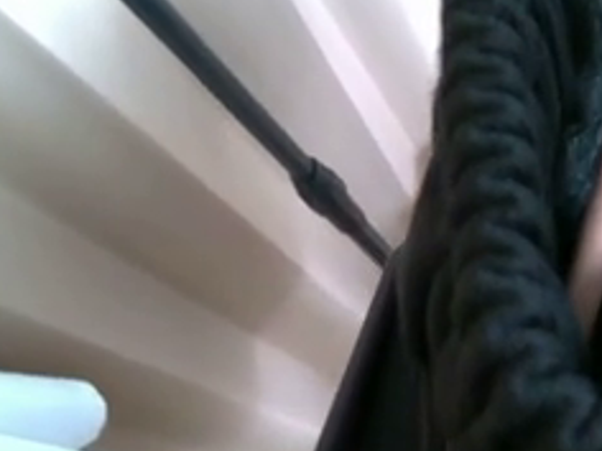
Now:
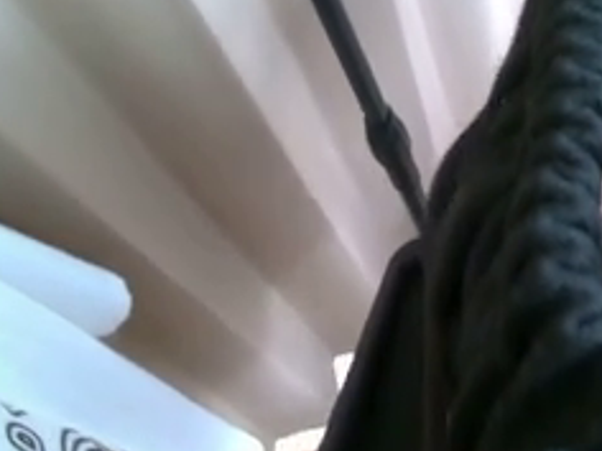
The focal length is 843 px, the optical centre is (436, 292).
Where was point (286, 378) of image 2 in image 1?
[290, 425]
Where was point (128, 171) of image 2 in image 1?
[74, 272]
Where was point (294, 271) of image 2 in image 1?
[275, 318]
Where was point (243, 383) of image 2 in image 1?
[244, 439]
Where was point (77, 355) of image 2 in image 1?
out of view
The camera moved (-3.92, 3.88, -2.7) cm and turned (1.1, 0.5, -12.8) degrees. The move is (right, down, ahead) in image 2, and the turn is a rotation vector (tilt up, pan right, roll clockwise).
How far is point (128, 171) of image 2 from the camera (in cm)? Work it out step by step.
Same point in image 1: (74, 272)
Lens distortion: small
Corrected for the turn = (74, 272) rotated by (-1.1, -0.5, 12.8) degrees = (77, 207)
Parallax in x = 77 - 128 = -51 px
Pixels from centre = 77 - 436 = -359 px
Depth = (focal length × move right - pixels from centre × move ahead) / parallax = (843 × (-3.92) - (-359) × (-2.7)) / (-51) = (-3304.56 - 969.3) / (-51) = -4273.86 / (-51) = 83.8 cm
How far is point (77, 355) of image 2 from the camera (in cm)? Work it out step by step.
Same point in image 1: out of view, so can't triangulate
Depth by eye ≈ 72.8 cm
